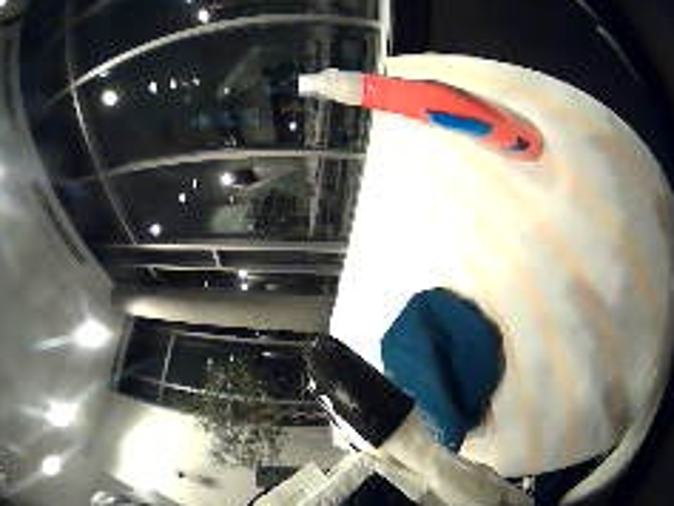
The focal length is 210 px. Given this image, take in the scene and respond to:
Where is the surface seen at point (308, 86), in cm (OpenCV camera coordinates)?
(-1.9, -15.4, 16.9)

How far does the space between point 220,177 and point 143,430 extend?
15.162ft

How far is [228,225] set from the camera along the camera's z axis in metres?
3.975

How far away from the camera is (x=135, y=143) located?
2523mm

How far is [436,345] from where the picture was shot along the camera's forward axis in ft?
0.987

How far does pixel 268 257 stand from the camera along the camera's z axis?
3.176 m

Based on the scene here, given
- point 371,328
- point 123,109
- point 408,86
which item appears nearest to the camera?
point 408,86

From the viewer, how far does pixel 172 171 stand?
2.992m

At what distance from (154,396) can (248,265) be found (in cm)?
315.7

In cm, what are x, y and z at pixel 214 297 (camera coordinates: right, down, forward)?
(-182.7, 67.1, 287.8)

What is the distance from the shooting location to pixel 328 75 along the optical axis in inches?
6.26

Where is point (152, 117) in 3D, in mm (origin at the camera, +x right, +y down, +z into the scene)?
(-2985, -2416, 2423)

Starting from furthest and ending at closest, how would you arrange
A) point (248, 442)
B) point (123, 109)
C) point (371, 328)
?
point (123, 109)
point (248, 442)
point (371, 328)

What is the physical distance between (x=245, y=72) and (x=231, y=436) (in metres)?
4.844

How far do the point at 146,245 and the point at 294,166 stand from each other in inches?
110.19

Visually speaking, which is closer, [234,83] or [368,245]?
[368,245]

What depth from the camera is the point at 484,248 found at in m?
0.307

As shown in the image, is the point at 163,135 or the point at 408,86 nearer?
the point at 408,86

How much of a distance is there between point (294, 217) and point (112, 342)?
14.371 feet

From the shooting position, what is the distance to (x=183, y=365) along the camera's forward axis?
3.096 meters

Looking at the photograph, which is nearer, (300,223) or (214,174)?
(214,174)

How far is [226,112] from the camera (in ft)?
9.266

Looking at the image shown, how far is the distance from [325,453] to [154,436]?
2.680 metres
